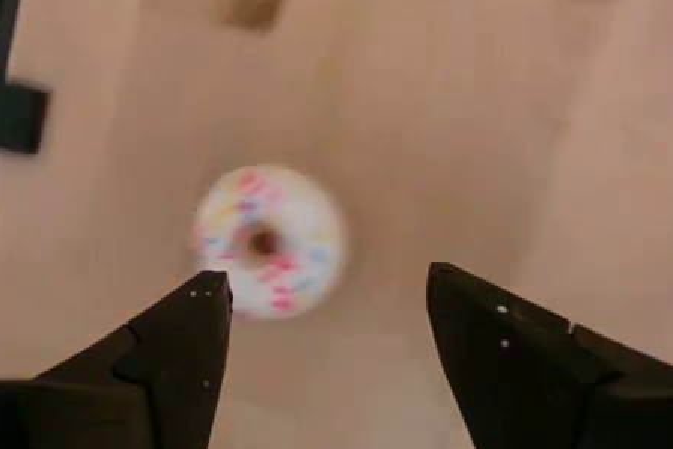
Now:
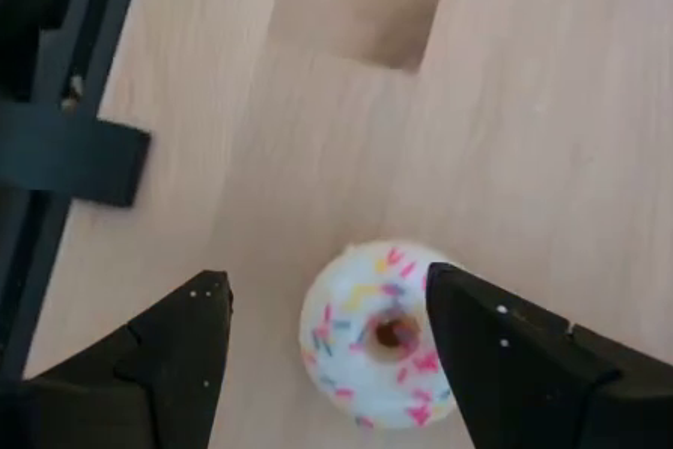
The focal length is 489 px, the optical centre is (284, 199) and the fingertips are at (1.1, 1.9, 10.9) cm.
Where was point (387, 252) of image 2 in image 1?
[245, 176]
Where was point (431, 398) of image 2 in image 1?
[290, 292]
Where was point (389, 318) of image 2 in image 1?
[255, 231]
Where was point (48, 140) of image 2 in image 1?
out of view
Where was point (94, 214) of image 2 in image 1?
[7, 160]
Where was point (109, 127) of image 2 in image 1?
[14, 86]
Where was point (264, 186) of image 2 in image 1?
[146, 130]
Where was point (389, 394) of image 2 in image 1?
[259, 291]
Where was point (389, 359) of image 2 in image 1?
[257, 264]
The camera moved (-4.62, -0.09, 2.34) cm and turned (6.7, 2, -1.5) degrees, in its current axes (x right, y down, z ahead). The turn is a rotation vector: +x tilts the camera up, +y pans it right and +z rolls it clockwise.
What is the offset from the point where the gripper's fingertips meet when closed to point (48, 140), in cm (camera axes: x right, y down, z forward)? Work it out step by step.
In image 1: out of view, so can't triangulate
Estimated depth ≈ 14.5 cm
Right of the camera = (x - centre x) * depth / focal length = (48 - 284) * 14.5 / 489 = -7.0 cm
Down from the camera = (y - centre y) * depth / focal length = (140 - 199) * 14.5 / 489 = -1.7 cm
From the fingertips = (right, down, depth) - fingertips = (-7.0, -1.7, 14.5) - (1.1, 1.9, 10.9) = (-8.1, -3.6, 3.6) cm
Is that point where the fingertips would close? no
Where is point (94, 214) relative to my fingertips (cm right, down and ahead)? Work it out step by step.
In image 1: (7, 160)
Lens distortion: small
With the camera's turn undone = (7, 160) rotated by (-6.7, -2, 1.5) degrees = (-15, 209)
Disparity in x = -15 - 94 = -109 px
Pixels from centre = -15 - 284 = -299 px
Depth = (focal length * move right - pixels from centre * move ahead) / disparity = (489 * (-4.62) - (-299) * 2.34) / (-109) = (-2259.18 - (-699.66)) / (-109) = -1559.52 / (-109) = 14.3 cm
Right of the camera = (x - centre x) * depth / focal length = (94 - 284) * 14.3 / 489 = -5.6 cm
Down from the camera = (y - centre y) * depth / focal length = (214 - 199) * 14.3 / 489 = 0.4 cm
From the fingertips = (right, down, depth) - fingertips = (-5.6, 0.4, 14.3) - (1.1, 1.9, 10.9) = (-6.7, -1.5, 3.4) cm
Is that point where the fingertips would close? no
